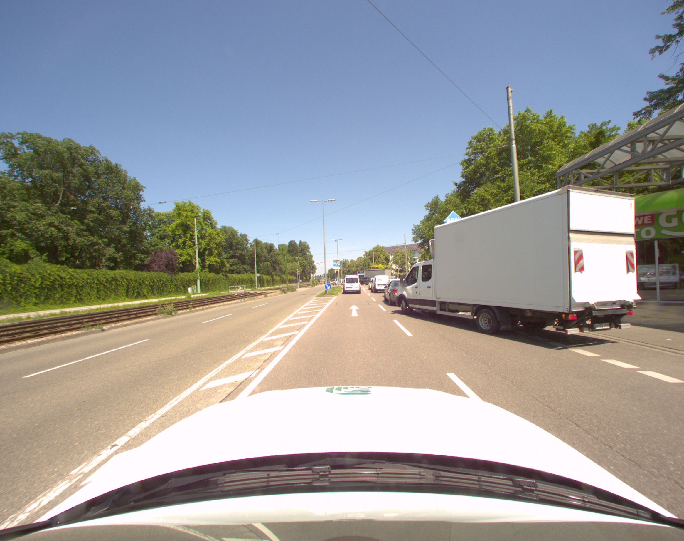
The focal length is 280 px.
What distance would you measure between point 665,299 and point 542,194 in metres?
8.96

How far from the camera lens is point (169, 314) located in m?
14.2

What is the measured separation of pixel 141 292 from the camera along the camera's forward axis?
95.6 ft

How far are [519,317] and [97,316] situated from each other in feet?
64.1

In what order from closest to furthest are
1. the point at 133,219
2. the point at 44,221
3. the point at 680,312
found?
the point at 680,312 < the point at 44,221 < the point at 133,219

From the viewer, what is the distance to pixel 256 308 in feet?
54.1

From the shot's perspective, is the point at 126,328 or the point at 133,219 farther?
the point at 133,219

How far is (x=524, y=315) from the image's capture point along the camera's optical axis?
734 centimetres

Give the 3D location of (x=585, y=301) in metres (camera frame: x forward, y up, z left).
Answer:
(5.75, -0.63, -4.99)

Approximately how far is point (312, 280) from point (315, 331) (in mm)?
57406

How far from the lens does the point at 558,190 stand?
233 inches

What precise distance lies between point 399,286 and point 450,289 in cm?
336

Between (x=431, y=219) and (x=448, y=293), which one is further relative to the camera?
(x=431, y=219)

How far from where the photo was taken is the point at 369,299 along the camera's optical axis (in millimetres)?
20954

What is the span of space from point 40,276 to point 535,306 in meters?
28.2

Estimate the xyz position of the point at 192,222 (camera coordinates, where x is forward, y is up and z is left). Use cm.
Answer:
(4604, 758, 2390)

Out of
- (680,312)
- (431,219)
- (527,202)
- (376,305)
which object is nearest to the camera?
(527,202)

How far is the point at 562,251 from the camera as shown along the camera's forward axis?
587cm

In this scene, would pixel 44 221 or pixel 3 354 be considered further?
pixel 44 221

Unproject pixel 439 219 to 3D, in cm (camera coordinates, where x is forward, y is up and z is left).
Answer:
(5844, 1017, -2005)

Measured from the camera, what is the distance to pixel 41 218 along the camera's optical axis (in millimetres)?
26822

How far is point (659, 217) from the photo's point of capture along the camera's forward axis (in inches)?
408

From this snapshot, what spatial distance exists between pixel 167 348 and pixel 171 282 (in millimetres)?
32144
